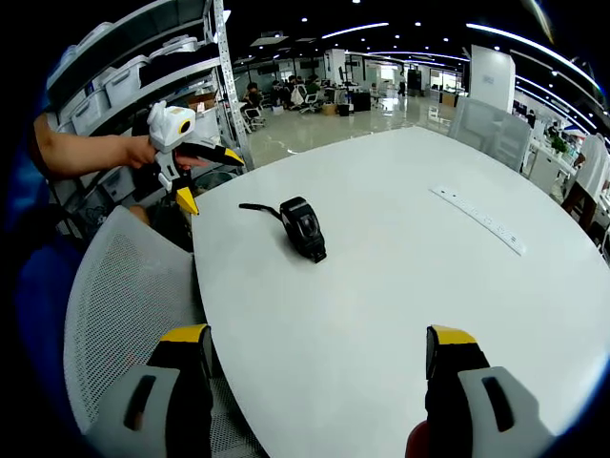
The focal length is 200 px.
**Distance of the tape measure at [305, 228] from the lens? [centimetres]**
Estimated at 31.7 cm.

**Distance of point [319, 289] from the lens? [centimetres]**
Estimated at 30.2 cm.

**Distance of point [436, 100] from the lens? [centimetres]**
Estimated at 424.4 cm.

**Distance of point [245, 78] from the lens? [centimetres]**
Estimated at 454.1 cm.

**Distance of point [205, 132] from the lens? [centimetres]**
Estimated at 103.1 cm.

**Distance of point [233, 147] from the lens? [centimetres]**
Estimated at 105.2 cm.

